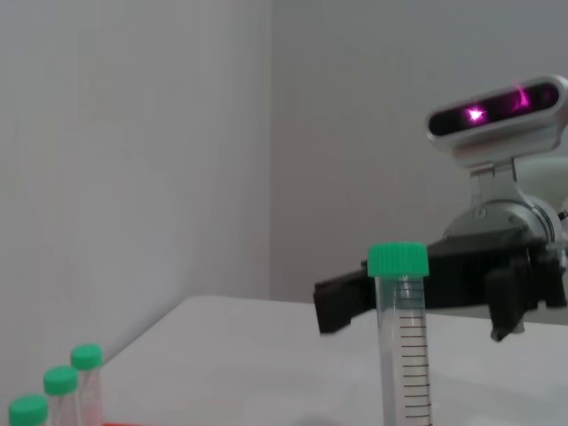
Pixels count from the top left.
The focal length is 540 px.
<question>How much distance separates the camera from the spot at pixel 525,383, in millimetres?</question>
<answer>approximately 541 mm</answer>
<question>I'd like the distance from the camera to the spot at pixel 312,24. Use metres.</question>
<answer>approximately 1.064 m</answer>
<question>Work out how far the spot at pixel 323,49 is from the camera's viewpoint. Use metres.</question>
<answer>approximately 1.067 m</answer>
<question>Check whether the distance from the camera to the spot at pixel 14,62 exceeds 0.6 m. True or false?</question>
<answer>false</answer>
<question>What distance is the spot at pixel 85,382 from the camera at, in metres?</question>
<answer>approximately 0.361 m</answer>
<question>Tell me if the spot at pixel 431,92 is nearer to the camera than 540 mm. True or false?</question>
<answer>false</answer>
